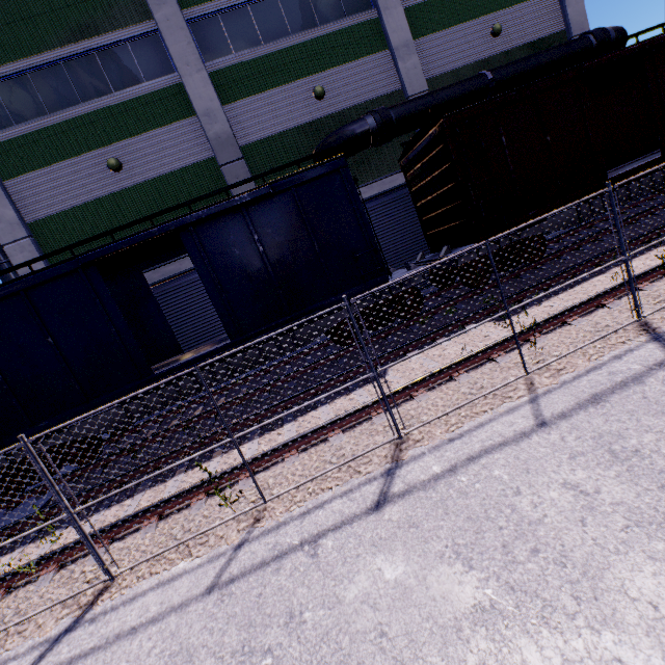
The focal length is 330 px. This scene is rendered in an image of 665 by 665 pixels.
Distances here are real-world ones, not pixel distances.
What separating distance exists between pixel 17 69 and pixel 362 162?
40.0 feet

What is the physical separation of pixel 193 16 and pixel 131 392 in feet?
43.7

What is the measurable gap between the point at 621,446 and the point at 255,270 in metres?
7.53

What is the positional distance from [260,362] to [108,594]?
5.45 m

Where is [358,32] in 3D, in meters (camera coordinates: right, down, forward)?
(1.03, -11.67, 12.95)

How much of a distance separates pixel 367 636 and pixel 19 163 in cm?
1646

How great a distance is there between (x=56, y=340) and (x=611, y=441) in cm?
1041

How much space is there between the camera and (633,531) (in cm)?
266

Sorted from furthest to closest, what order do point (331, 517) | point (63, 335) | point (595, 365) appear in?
point (63, 335) → point (595, 365) → point (331, 517)

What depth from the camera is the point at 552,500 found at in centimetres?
310

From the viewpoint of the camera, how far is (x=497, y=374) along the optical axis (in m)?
5.19

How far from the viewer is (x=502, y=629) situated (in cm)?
238

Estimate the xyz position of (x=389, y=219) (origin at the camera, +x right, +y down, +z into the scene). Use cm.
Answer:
(243, -485, 1430)

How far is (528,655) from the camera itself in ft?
7.30

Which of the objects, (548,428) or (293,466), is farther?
(293,466)

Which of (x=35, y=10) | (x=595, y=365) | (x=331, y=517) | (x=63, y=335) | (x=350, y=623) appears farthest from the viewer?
(x=35, y=10)

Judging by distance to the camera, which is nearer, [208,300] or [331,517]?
[331,517]

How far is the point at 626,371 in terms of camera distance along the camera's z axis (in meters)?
4.22

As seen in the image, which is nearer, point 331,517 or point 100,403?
point 331,517

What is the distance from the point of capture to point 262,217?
8.29 meters

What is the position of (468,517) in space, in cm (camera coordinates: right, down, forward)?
(131, 180, 322)

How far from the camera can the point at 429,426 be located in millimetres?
4711

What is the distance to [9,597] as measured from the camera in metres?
4.69
